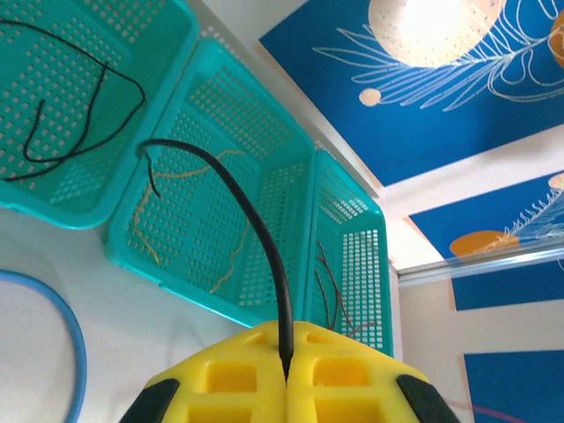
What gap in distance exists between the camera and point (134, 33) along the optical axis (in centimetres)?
46.8

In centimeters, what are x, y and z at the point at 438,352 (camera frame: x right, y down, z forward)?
(41.2, 37.3, 91.0)

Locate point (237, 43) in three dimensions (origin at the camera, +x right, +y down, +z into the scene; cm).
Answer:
(-7.0, -26.1, 53.8)

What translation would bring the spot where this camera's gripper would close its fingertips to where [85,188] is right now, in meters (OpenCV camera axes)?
(-0.182, -0.056, 0.222)

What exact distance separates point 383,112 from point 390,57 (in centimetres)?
10.3

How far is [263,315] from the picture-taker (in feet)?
1.511

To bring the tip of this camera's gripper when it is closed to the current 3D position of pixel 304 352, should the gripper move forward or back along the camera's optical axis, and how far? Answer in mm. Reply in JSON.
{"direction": "back", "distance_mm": 20}

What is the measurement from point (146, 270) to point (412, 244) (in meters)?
0.803

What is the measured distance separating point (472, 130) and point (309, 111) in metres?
0.294

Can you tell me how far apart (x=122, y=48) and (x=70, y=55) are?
7.9 cm

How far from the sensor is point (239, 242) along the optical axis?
0.543 m

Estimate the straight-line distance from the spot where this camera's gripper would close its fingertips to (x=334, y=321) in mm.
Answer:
621

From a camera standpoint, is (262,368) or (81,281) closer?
(262,368)

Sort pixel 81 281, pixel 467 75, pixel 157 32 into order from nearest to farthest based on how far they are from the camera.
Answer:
pixel 81 281, pixel 157 32, pixel 467 75

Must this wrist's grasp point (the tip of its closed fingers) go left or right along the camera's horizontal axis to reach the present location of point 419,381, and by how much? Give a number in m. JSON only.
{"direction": "right", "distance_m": 0.023}

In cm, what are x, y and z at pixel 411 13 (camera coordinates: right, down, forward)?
(17.8, -27.1, 47.2)

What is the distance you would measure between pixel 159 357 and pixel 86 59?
37.3 cm

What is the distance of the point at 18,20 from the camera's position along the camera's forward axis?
0.379 m

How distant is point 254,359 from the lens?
72 mm

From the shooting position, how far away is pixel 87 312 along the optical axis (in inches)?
13.79

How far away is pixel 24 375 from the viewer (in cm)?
29.7

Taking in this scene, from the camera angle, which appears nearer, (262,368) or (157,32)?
(262,368)

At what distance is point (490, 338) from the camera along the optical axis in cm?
85.1

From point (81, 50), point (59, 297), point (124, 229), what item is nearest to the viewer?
point (124, 229)

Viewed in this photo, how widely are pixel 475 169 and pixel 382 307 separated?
0.335 m

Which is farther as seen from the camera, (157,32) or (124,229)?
(157,32)

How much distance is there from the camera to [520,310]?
33.10 inches
